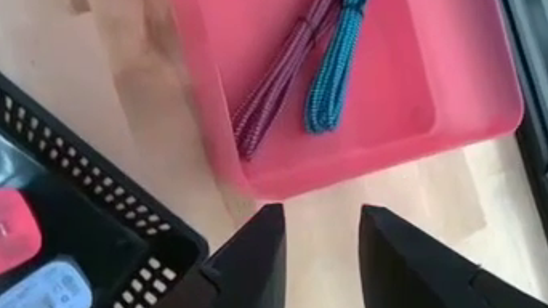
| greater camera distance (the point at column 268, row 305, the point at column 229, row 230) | the point at column 229, row 230 |
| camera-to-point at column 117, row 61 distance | 28.9 cm |
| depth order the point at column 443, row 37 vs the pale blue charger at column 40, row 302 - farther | the point at column 443, row 37 |
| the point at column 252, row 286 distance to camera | 7.1 cm |
